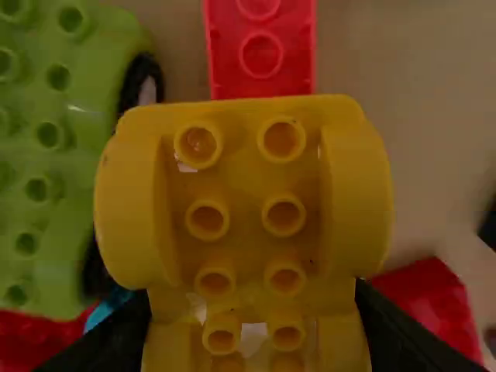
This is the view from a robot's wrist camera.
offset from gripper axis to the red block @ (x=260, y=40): 1 mm right; 73 mm up
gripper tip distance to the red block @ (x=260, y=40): 77 mm
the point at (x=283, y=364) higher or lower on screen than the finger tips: lower
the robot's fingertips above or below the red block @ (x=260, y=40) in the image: below
